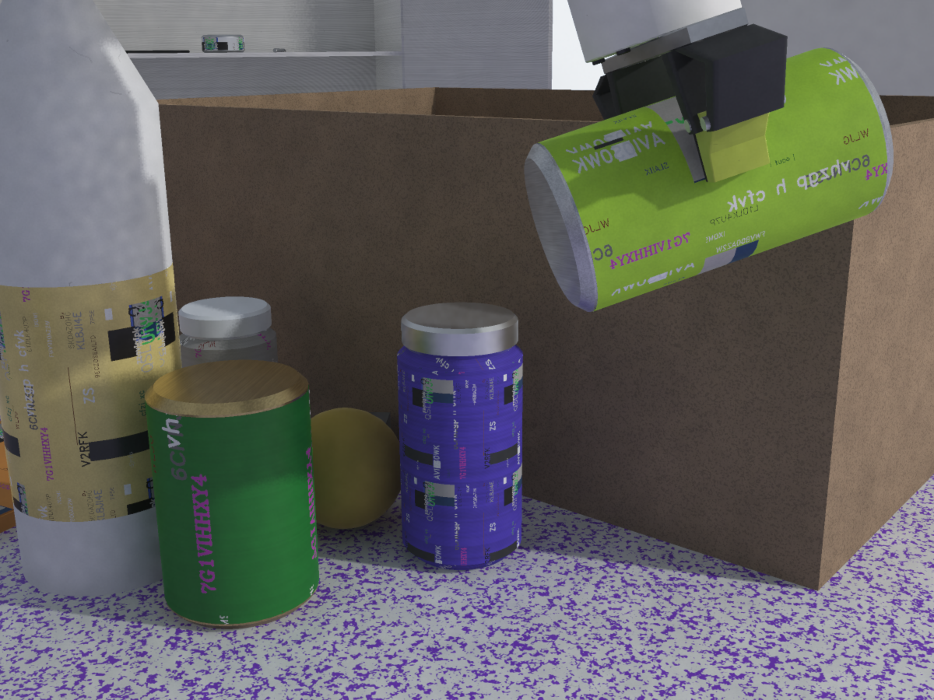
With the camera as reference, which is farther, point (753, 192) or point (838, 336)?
point (838, 336)

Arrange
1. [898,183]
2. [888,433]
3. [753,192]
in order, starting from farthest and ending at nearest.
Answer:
[888,433] → [898,183] → [753,192]

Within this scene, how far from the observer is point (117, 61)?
0.465m

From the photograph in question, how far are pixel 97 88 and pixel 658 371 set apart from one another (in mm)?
302

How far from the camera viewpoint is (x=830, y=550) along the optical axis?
0.505m

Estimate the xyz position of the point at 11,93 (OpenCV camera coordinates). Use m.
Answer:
(-0.196, -0.110, 0.439)

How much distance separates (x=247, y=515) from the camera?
1.490 feet

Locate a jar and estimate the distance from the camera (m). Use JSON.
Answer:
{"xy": [461, 434], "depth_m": 0.497}

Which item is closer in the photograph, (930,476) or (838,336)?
(838,336)

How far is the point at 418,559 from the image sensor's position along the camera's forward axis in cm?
53.6

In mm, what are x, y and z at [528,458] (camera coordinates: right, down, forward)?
(36, 64, 603)

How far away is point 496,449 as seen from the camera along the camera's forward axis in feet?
1.658

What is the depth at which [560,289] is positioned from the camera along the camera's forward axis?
1.841ft

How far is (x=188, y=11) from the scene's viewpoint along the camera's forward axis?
2264mm

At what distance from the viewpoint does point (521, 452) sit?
526 mm

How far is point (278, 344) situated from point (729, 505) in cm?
35.1

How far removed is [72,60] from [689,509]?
36.9 cm

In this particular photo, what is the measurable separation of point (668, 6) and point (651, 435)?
257 mm
